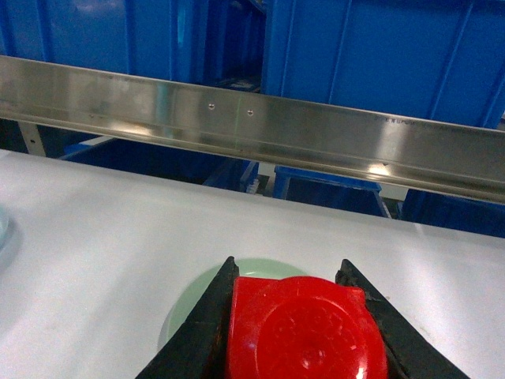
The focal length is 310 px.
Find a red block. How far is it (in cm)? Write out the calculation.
Pixel: (304, 332)
Edge pixels: (229, 327), (377, 327)
Apparent span = 377 - 229 = 148 px
Real span ~ 3.2 cm
Depth = focal length * real span / apparent span = 310 * 3.2 / 148 = 6.7 cm
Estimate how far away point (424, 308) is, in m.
0.380
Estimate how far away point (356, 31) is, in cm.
37.9
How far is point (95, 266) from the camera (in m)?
0.383
